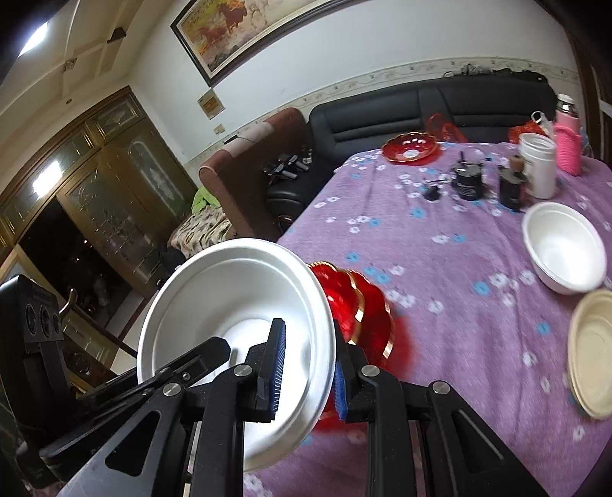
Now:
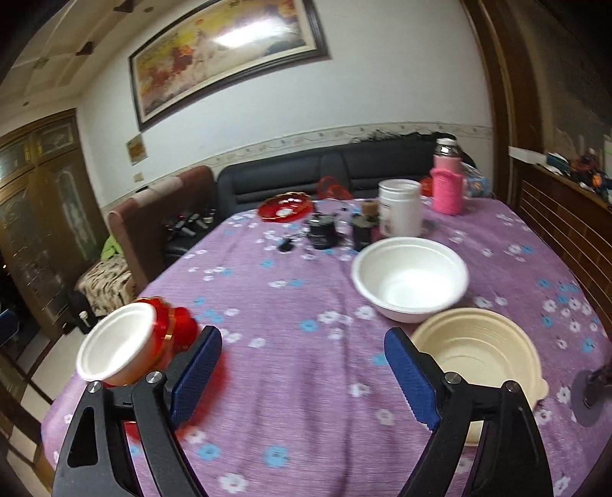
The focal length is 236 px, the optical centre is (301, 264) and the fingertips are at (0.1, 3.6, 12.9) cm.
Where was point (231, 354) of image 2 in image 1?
[411, 320]
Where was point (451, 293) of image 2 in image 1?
[597, 272]
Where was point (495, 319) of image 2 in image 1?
out of view
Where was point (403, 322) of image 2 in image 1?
[558, 293]
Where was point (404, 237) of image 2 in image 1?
[555, 203]
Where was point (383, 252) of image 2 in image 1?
[540, 216]
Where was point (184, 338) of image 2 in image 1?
[374, 311]
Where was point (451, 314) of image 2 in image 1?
[597, 294]
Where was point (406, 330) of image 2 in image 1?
[560, 300]
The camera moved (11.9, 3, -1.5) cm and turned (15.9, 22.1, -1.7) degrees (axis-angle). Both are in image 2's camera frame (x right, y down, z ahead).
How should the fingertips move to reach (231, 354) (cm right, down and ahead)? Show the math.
Match in image 1: (411, 320)
Lens distortion: too large to triangulate
Depth ≈ 27.9 cm
Right of the camera ≈ -9.1 cm
Down from the camera ≈ 11.8 cm
From the fingertips = (right, down, depth) - fingertips = (-9.1, 11.8, 27.9) - (0.1, 3.6, 12.9) = (-9.2, 8.2, 15.0) cm
Between the fingers? no
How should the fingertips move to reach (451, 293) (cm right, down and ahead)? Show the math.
Match in image 1: (597, 272)
Lens distortion: too large to triangulate
Depth ≈ 24.0 cm
Right of the camera ≈ 18.1 cm
Down from the camera ≈ 3.6 cm
From the fingertips = (right, down, depth) - fingertips = (18.1, 3.6, 24.0) - (0.1, 3.6, 12.9) = (18.0, 0.0, 11.1) cm
Between the fingers? no
